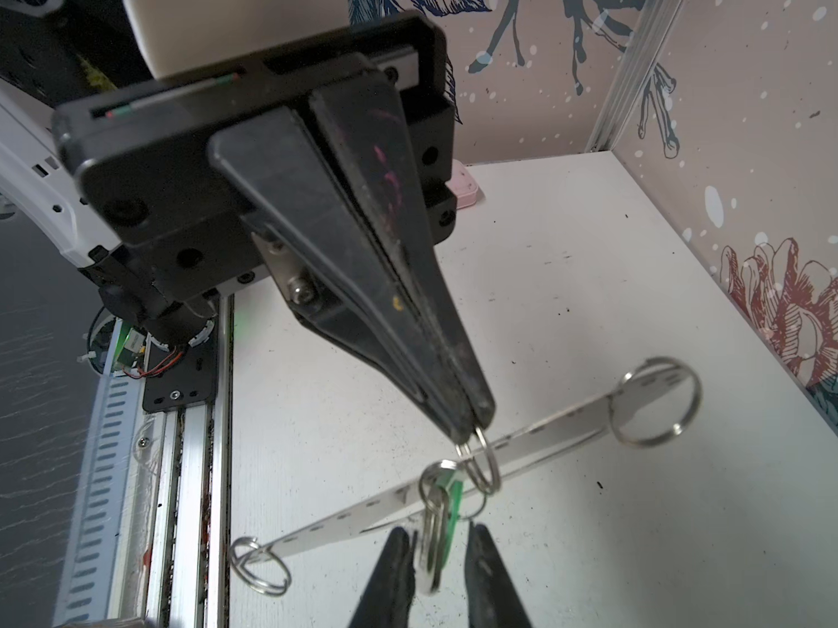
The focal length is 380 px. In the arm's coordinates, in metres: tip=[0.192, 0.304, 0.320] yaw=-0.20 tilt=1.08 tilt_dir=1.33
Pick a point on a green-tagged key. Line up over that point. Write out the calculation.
Green-tagged key: at (442, 521)
Where the gripper would land: (435, 542)
Gap right in the picture ≈ 0.001 m
Gap up in the picture ≈ 0.003 m
Picture right, in the arm's axes = (cos(yaw), sin(yaw)) = (cos(-0.20), sin(-0.20)) = (0.980, -0.199)
Picture up, in the arm's axes = (-sin(yaw), cos(yaw)) = (0.199, 0.980)
Move = gap right × picture right + gap up × picture up = 0.001 × (0.980, -0.199) + 0.003 × (0.199, 0.980) = (0.002, 0.003) m
New position = tip + move = (0.192, 0.304) + (0.002, 0.003) = (0.194, 0.307) m
Distance to move = √(0.002² + 0.003²) = 0.004 m
Lined up to begin with (within 0.02 m)? 0.004 < 0.02, so yes
